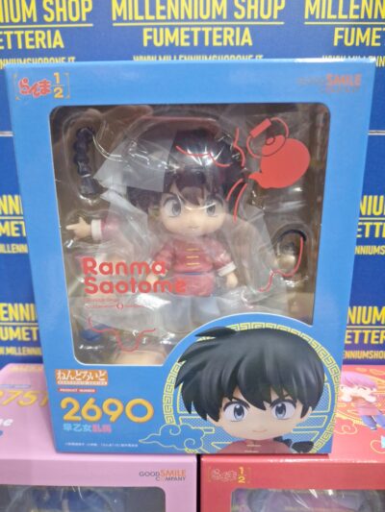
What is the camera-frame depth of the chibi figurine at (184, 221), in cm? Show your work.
Edges: (77, 238), (205, 128)
Physical span across the view ≈ 8.5 cm
Span in the image = √((205 - 77)² + (238 - 128)²) = 169 px
Focal length ≈ 340 px
Distance = focal length · physical span / span in the image = 340 · 8.5 / 169 = 17.1 cm
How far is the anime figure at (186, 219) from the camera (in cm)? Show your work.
Edges: (65, 233), (319, 233)
Physical span across the view ≈ 12.9 cm
Span in the image = 319 - 65 = 254 px
Distance = focal length · physical span / span in the image = 340 · 12.9 / 254 = 17.3 cm
